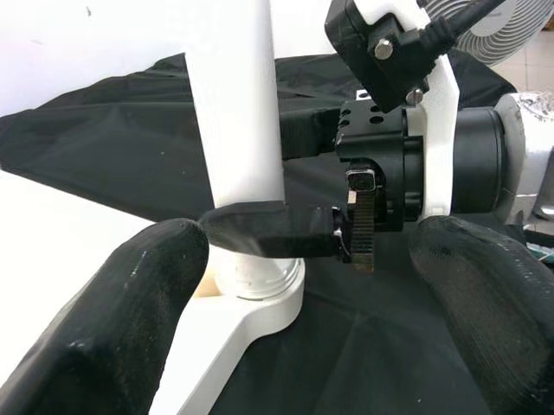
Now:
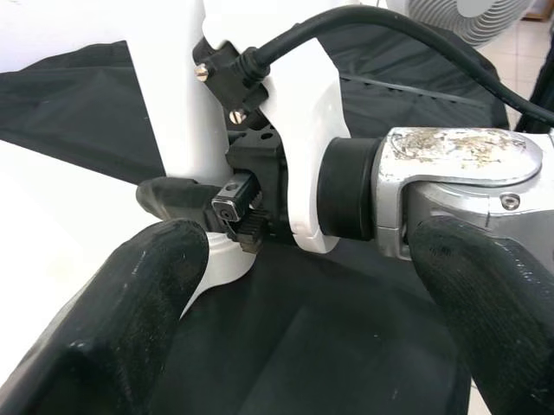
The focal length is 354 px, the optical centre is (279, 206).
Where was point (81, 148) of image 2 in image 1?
[96, 184]
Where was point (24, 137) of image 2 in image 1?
[41, 175]
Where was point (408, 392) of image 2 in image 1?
out of view
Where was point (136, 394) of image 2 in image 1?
on the gripper
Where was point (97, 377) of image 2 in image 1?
on the gripper
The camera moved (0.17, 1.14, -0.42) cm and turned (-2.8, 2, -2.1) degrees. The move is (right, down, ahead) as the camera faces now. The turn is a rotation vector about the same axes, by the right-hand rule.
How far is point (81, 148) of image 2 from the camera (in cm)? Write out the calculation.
Same point in image 1: (96, 184)
Lens distortion: small
Corrected for the turn = (96, 184) rotated by (2.8, -2, 2.1) degrees = (80, 159)
Shift in y = 159 - 148 = 11 px
Pixels from centre = 159 - 206 = -47 px
Depth = (focal length * move down - pixels from centre * move ahead) / shift = (354 * 1.14 - (-47) * (-0.42)) / 11 = (403.56 - 19.74) / 11 = 383.82 / 11 = 34.9 cm
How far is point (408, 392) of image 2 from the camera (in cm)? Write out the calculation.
Same point in image 1: out of view, so can't triangulate
Depth by eye ≈ 19.0 cm
